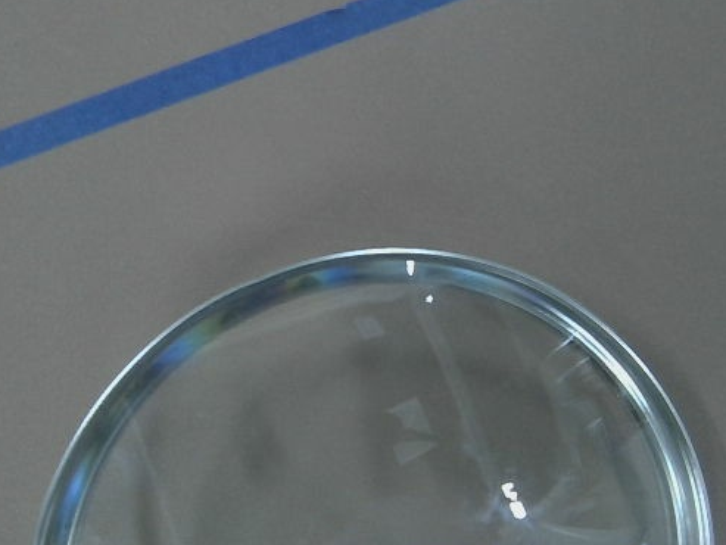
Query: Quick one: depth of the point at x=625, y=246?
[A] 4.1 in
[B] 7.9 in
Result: [B]
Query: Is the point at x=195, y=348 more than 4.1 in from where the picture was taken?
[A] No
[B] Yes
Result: [B]
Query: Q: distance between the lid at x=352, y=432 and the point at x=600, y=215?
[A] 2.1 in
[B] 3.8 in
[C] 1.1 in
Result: [B]
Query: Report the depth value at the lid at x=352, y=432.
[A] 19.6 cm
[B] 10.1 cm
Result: [A]
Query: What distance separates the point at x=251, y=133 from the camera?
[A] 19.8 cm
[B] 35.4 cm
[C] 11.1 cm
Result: [A]
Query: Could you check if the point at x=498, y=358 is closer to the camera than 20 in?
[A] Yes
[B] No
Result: [A]
